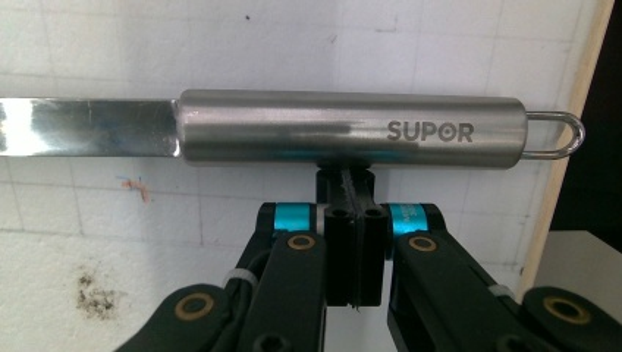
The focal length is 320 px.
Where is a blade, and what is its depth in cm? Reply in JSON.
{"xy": [50, 128], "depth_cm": 9.3}
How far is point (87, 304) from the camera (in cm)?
13.6
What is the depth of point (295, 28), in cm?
10.0
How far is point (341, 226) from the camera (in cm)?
7.0
